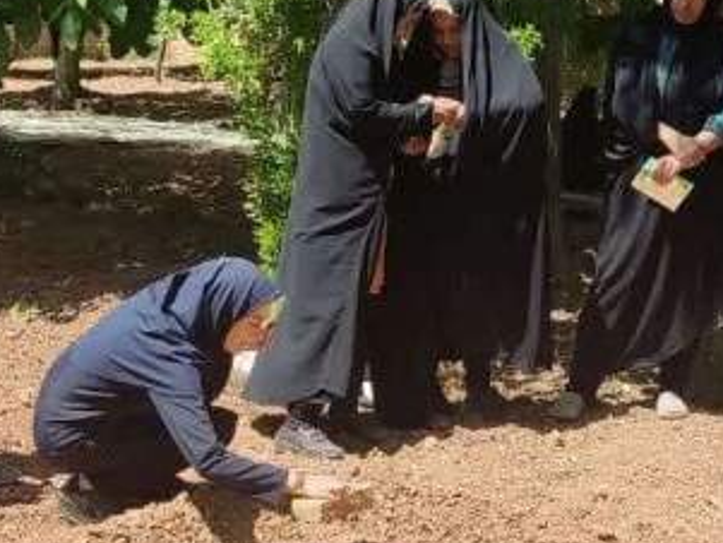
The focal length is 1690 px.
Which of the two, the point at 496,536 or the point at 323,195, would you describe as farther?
the point at 323,195

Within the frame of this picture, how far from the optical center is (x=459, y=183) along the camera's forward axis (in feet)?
18.6

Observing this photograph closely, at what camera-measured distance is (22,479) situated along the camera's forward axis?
516cm

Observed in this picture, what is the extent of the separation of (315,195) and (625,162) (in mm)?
1147

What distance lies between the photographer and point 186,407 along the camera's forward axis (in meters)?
4.35

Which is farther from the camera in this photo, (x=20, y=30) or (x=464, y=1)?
(x=20, y=30)

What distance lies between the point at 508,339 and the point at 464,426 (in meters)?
0.33

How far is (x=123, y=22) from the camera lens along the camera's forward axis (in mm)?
7707

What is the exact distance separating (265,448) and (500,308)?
93cm

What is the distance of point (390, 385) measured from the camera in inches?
223

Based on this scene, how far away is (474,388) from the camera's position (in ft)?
19.3

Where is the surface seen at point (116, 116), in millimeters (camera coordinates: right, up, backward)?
(-2473, 1578, -17510)

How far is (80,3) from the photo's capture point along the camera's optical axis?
687cm

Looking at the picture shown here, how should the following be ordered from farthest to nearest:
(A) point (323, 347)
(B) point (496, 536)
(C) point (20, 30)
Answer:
(C) point (20, 30)
(A) point (323, 347)
(B) point (496, 536)

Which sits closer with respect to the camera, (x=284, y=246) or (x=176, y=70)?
(x=284, y=246)

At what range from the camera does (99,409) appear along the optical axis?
461cm

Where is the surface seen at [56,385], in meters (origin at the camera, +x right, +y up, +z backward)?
(-0.81, -0.30, -4.67)

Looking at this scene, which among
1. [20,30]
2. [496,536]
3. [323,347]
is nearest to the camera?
[496,536]

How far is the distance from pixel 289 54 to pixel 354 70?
1136 millimetres

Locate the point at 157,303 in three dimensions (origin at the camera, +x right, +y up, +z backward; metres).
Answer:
(-0.54, -0.08, -4.57)

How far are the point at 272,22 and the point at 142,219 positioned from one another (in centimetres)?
351

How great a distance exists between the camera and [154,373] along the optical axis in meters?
4.45

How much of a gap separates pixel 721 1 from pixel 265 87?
179 centimetres
